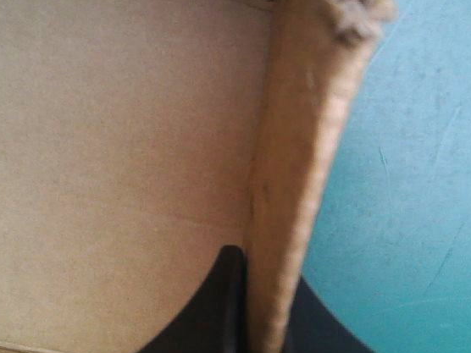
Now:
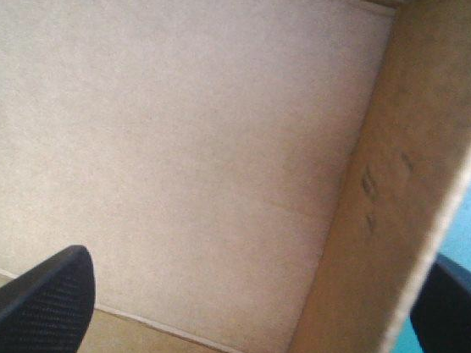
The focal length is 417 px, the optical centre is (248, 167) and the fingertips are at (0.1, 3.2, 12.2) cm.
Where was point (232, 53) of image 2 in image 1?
[112, 57]
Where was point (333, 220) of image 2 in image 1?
[244, 228]
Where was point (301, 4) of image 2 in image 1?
[183, 1]
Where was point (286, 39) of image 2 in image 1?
[171, 40]
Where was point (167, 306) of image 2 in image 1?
[76, 335]
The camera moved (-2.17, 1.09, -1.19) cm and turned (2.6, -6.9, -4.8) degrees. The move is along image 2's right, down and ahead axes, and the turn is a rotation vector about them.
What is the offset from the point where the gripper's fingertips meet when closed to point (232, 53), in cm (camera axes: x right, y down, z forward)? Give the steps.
Same point in image 1: (112, 57)
Lens distortion: small
Corrected for the turn = (112, 57) rotated by (-2.6, 6.9, 4.8) degrees = (175, 71)
Disparity in x = 175 - 232 = -57 px
Pixels from centre = 175 - 248 = -73 px
Depth = (focal length × move right - pixels from centre × move ahead) / disparity = (417 × (-2.17) - (-73) × (-1.19)) / (-57) = (-904.89 - 86.87) / (-57) = -991.76 / (-57) = 17.4 cm
Right of the camera = (x - centre x) × depth / focal length = (232 - 248) × 17.4 / 417 = -0.7 cm
Down from the camera = (y - centre y) × depth / focal length = (53 - 167) × 17.4 / 417 = -4.8 cm
From the fingertips = (right, down, depth) - fingertips = (-0.7, -4.8, 17.4) - (0.1, 3.2, 12.2) = (-0.8, -8.0, 5.2) cm
Between the fingers? no
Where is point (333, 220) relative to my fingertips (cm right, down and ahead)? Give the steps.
Same point in image 1: (244, 228)
Lens distortion: small
Corrected for the turn = (244, 228) rotated by (-2.6, 6.9, 4.8) degrees = (289, 249)
Disparity in x = 289 - 333 = -44 px
Pixels from centre = 289 - 248 = 41 px
Depth = (focal length × move right - pixels from centre × move ahead) / disparity = (417 × (-2.17) - 41 × (-1.19)) / (-44) = (-904.89 - (-48.79)) / (-44) = -856.1 / (-44) = 19.5 cm
Right of the camera = (x - centre x) × depth / focal length = (333 - 248) × 19.5 / 417 = 4.0 cm
Down from the camera = (y - centre y) × depth / focal length = (220 - 167) × 19.5 / 417 = 2.5 cm
From the fingertips = (right, down, depth) - fingertips = (4.0, 2.5, 19.5) - (0.1, 3.2, 12.2) = (3.9, -0.7, 7.3) cm
Between the fingers? no
